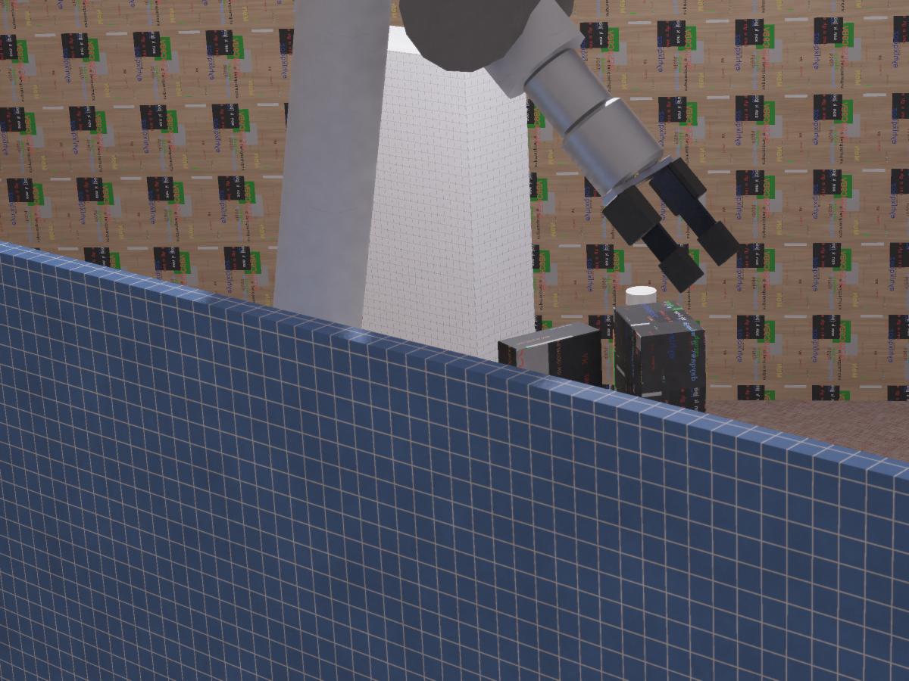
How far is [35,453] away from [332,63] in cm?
37.5

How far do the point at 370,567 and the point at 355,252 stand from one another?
0.429 metres

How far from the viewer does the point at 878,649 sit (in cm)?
114.4

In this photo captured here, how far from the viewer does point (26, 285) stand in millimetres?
1574

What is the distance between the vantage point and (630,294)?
85.03 inches

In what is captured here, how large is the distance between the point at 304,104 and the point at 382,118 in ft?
4.739

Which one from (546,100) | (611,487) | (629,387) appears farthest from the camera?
(629,387)

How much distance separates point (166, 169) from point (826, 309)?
4.576ft

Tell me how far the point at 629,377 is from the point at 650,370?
47 millimetres

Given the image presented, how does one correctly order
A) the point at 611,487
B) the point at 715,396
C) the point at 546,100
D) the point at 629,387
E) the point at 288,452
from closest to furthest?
the point at 611,487 → the point at 288,452 → the point at 546,100 → the point at 629,387 → the point at 715,396

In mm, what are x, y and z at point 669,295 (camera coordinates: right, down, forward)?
(442, -93, 4504)

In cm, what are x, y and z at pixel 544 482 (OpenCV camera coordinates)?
(5.2, 8.3, 127.6)

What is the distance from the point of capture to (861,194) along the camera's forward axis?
14.368ft

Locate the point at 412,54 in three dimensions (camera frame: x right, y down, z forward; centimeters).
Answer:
(-5.9, -40.3, 308.3)

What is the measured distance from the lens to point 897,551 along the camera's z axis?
1119 millimetres

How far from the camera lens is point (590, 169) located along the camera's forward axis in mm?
1627

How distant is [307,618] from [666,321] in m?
0.641

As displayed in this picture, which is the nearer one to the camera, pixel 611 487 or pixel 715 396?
pixel 611 487

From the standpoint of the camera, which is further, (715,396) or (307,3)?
(715,396)

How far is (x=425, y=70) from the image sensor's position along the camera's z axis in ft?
10.086

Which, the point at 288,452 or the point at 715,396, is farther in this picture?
the point at 715,396

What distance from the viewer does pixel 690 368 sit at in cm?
197.6

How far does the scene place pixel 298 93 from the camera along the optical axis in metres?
1.721
